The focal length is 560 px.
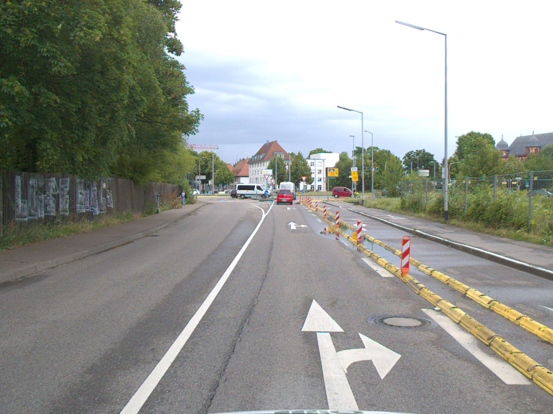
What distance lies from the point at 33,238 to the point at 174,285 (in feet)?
27.3

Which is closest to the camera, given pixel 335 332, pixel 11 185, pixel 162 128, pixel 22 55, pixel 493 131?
pixel 335 332

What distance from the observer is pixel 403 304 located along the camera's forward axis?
7.33 m

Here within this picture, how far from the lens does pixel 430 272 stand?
10246 mm

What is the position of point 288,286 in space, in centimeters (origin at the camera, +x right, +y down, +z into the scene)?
(19, 116, 853)

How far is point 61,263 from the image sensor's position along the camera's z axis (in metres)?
11.6

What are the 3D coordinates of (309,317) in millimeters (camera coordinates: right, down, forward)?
(380, 1222, 6467)

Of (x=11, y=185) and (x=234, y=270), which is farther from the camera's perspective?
(x=11, y=185)

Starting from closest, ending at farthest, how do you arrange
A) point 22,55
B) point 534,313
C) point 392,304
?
point 534,313
point 392,304
point 22,55

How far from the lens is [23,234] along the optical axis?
15277mm

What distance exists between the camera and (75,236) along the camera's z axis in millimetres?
16170

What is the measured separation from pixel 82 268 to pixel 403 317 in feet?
22.2

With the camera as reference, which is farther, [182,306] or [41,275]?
[41,275]

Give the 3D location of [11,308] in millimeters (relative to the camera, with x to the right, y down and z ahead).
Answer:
(-3401, 1241, 7253)

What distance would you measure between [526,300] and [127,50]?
940 cm

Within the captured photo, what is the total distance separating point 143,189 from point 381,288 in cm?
2827

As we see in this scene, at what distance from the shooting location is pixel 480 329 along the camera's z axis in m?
6.00

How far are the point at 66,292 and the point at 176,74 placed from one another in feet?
56.1

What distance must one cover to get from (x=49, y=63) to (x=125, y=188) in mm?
17270

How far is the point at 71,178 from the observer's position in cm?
2042

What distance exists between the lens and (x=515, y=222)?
18410mm

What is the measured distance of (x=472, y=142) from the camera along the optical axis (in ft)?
139
